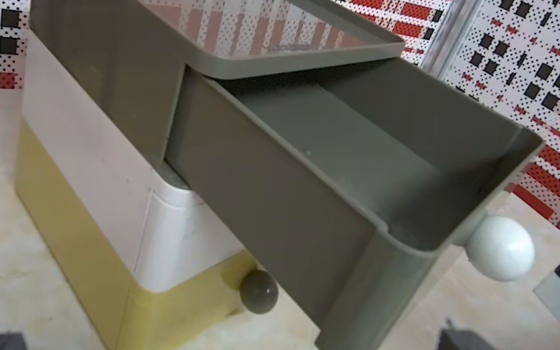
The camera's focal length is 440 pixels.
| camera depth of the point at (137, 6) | 21 cm |
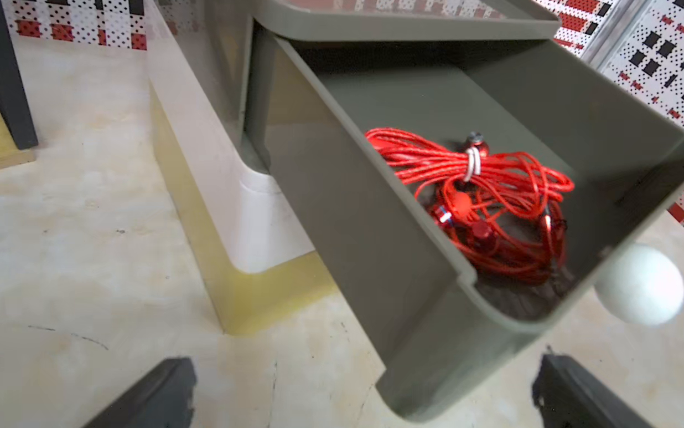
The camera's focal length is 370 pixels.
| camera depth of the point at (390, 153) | 17 cm |
